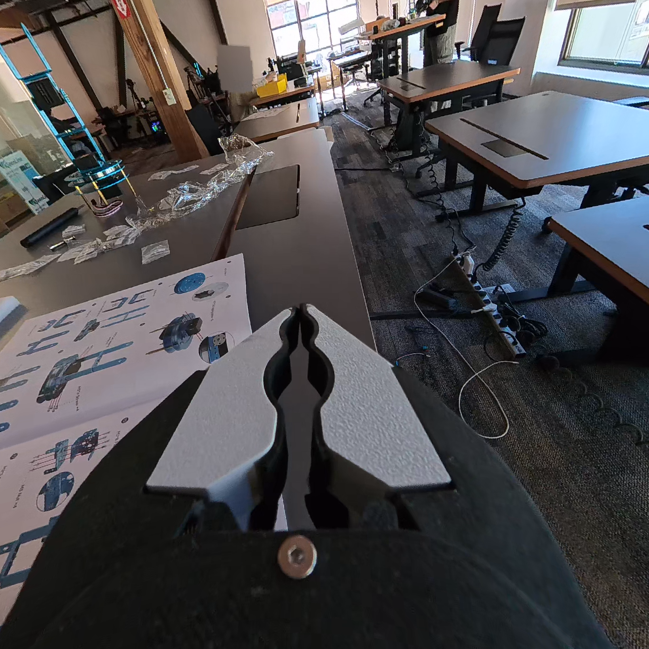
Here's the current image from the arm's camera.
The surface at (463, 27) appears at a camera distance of 203.1 inches.
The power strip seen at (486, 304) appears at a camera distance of 67.8 inches.
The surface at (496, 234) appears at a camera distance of 88.2 inches.
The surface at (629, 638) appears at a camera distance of 32.4 inches.
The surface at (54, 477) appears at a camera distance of 7.9 inches.
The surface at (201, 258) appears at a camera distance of 16.3 inches.
